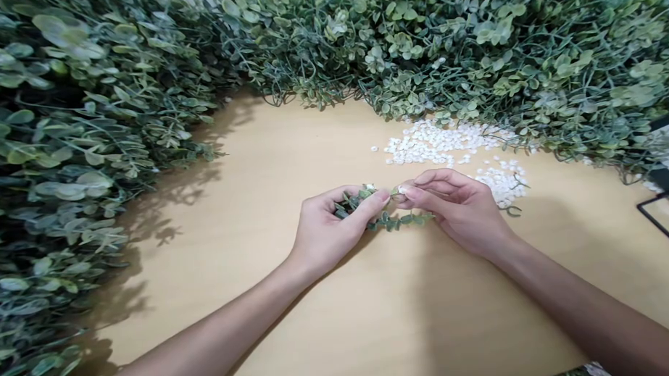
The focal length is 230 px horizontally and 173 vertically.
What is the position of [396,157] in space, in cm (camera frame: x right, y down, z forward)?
(8.6, -5.6, 30.9)

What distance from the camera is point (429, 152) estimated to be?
0.306 metres

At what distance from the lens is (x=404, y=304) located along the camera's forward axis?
21.9 centimetres

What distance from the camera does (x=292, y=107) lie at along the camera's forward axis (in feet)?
1.275

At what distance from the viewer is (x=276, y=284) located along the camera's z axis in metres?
0.212

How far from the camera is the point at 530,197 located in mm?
253

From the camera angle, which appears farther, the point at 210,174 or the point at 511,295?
the point at 210,174

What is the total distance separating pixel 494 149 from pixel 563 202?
0.427ft

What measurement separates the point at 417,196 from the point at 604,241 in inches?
9.95

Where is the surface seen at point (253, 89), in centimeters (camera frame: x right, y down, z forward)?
(-11.8, -20.1, 41.3)

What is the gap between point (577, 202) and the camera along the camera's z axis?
23.9 cm

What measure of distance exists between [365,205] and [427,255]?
11.0 centimetres

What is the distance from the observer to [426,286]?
22.3cm

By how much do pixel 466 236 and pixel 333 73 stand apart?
1.179 feet

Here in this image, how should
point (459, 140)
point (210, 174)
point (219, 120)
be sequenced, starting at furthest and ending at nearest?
1. point (219, 120)
2. point (210, 174)
3. point (459, 140)

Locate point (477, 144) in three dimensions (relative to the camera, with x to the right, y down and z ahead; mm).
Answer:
(207, -84, 303)

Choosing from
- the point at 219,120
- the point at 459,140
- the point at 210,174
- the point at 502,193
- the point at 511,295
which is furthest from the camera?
the point at 219,120

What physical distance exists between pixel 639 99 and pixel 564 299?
288 mm

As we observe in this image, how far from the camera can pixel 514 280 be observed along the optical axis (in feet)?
0.658

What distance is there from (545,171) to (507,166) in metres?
0.060

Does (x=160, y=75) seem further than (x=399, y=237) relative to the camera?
Yes

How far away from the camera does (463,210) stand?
0.632 ft
